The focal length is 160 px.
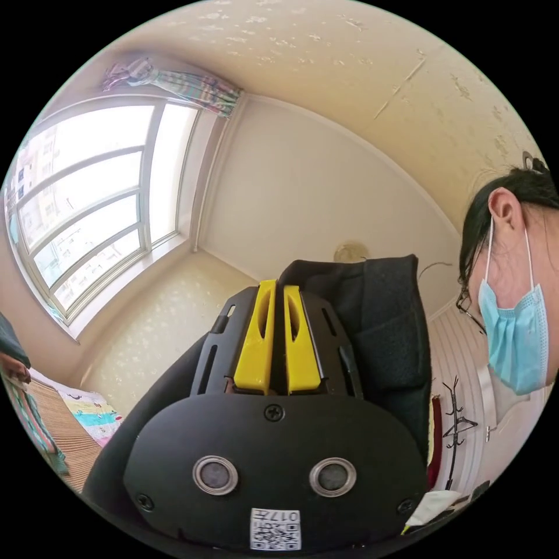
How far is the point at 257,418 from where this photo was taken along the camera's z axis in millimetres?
45

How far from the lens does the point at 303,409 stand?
4.8cm

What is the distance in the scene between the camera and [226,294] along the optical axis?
1999 mm
